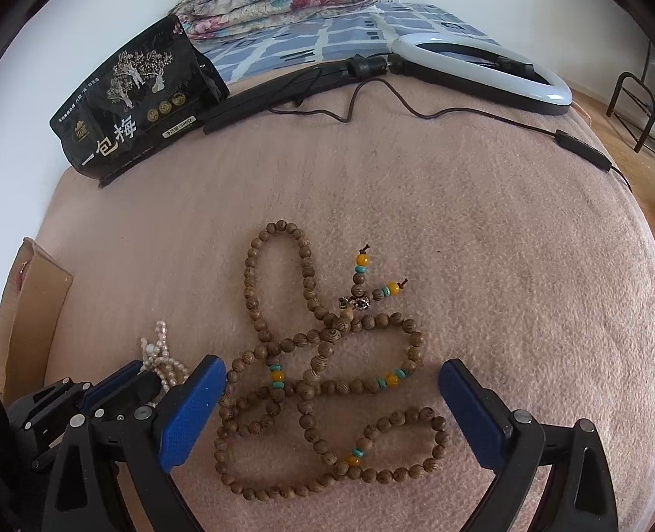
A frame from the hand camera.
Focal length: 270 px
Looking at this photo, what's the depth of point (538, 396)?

The depth is 3.4 in.

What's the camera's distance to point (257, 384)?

The camera is 4.6 in from point (257, 384).

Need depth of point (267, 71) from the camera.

14.0 in from the camera.

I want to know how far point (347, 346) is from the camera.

I'd estimate 4.7 in.

